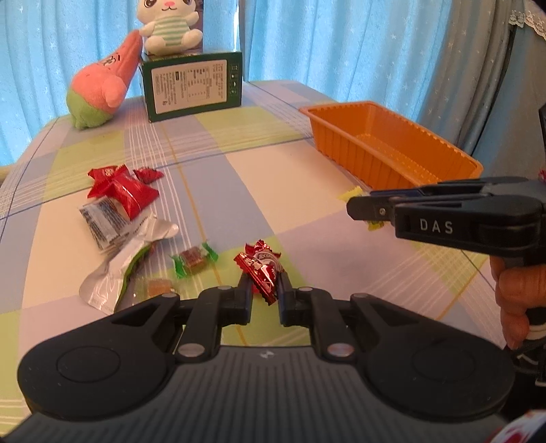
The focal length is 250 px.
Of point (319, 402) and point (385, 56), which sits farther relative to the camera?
point (385, 56)

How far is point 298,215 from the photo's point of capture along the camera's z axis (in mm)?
289

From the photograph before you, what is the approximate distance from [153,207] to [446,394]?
0.994ft

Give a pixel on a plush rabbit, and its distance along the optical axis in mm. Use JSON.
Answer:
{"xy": [170, 27], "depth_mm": 359}

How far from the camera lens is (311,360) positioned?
0.185 feet

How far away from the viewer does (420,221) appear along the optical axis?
0.11m

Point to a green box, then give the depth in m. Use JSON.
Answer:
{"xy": [192, 85], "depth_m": 0.437}

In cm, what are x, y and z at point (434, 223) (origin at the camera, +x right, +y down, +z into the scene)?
(8.3, 0.4, 10.6)

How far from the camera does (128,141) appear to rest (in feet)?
1.26

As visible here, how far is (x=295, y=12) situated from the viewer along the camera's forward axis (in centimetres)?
62.4

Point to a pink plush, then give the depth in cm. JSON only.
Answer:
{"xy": [102, 81], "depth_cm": 38.3}

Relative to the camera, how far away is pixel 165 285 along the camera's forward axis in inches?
7.72

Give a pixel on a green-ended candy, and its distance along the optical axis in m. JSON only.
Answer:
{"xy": [194, 260], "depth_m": 0.215}

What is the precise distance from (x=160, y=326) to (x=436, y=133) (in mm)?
1376

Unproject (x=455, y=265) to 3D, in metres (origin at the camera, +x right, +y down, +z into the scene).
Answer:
(0.230, 0.061, 0.242)

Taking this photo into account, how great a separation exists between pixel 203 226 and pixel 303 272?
4.51 inches

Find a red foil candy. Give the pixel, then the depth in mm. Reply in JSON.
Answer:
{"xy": [260, 269], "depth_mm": 140}

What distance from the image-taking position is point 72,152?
1.174 ft

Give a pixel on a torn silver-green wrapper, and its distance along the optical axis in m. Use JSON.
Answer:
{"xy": [115, 276], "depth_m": 0.184}

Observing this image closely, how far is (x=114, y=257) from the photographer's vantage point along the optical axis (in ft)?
0.66

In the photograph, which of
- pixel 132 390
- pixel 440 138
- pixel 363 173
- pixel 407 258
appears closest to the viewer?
pixel 132 390

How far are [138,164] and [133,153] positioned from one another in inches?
1.46

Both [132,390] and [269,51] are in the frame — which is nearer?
[132,390]
